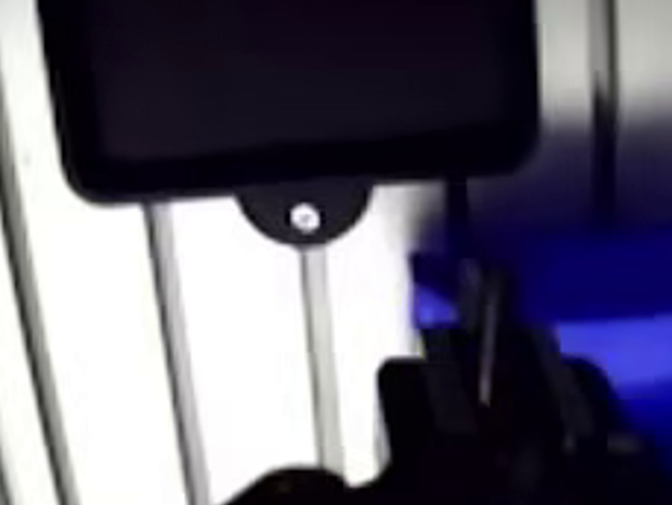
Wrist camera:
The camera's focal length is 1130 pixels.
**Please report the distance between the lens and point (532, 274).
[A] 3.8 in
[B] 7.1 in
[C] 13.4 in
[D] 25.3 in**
[C] 13.4 in

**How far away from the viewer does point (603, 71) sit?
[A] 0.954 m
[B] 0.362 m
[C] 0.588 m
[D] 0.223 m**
[B] 0.362 m

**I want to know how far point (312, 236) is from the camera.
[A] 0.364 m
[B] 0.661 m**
[A] 0.364 m

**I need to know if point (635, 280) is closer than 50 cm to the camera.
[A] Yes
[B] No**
[A] Yes

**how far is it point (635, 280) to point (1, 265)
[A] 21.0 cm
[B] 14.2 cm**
[A] 21.0 cm

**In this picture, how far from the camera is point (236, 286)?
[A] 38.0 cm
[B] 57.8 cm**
[A] 38.0 cm

